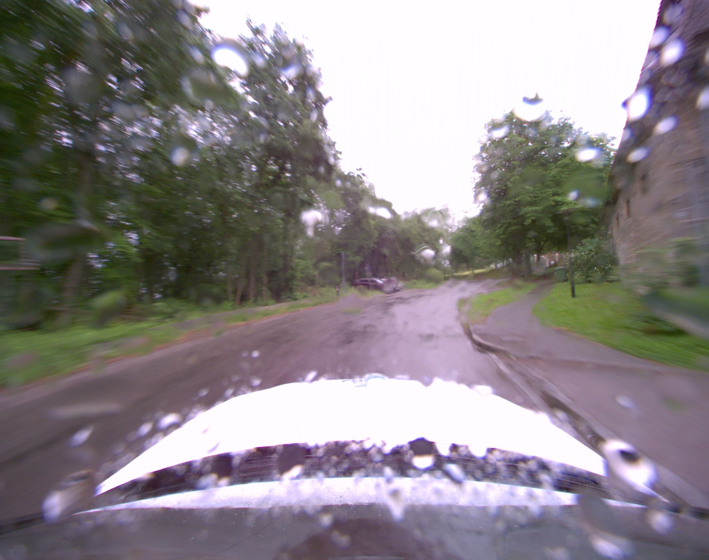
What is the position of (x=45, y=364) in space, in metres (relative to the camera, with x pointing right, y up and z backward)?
(-5.37, -1.46, -4.54)

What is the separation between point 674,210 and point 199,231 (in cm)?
2466

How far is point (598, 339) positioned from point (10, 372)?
10.0 metres

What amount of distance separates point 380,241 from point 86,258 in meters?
39.3

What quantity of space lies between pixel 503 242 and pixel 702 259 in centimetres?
2317

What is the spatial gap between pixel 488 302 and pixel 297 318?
850 cm

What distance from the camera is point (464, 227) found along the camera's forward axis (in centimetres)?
6283

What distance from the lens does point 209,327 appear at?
8721 millimetres

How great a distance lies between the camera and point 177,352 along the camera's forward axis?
581cm

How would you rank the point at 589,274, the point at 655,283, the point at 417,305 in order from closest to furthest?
the point at 655,283 → the point at 417,305 → the point at 589,274

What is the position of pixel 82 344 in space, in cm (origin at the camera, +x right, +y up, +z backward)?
(-544, -128, -521)

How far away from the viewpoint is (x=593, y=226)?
26915 mm

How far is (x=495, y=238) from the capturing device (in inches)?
938

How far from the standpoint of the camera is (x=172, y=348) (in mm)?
6149

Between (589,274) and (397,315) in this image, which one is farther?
(589,274)

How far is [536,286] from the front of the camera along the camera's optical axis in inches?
703

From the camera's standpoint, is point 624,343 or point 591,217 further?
point 591,217

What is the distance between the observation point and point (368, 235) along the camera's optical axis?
45158mm

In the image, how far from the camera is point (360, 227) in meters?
45.9

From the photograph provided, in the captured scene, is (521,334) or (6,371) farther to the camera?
(521,334)

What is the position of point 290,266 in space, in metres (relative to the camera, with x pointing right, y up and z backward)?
(-6.50, 1.10, -24.79)

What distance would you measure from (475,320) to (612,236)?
1507 centimetres

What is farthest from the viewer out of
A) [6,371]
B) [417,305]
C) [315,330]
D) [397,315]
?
[417,305]
